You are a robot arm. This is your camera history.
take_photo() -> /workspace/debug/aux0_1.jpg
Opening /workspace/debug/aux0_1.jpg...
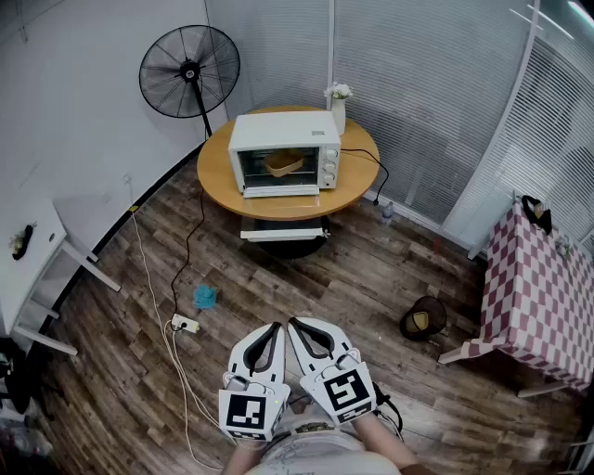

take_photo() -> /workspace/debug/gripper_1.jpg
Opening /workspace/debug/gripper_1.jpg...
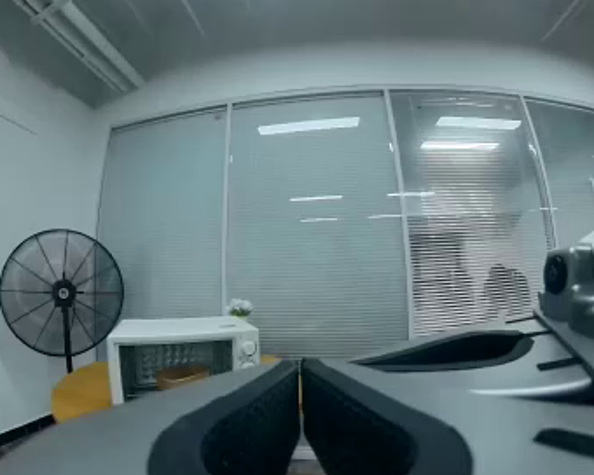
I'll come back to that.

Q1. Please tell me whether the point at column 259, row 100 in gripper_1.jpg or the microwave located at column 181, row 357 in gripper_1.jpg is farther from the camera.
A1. the point at column 259, row 100 in gripper_1.jpg

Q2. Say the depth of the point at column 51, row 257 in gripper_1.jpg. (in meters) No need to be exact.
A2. about 1.2 m

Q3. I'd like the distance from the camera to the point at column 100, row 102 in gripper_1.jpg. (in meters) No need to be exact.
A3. about 1.9 m

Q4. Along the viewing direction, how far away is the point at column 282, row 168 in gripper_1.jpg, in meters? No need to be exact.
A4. about 1.6 m

